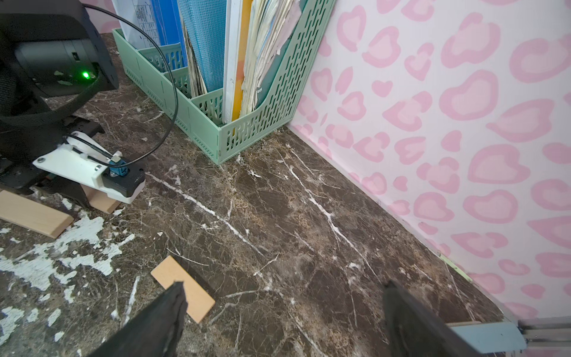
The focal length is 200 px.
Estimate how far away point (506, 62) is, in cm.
28.0
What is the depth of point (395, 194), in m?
0.473
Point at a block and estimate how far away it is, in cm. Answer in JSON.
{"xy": [169, 273], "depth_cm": 27.0}
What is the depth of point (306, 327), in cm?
29.3
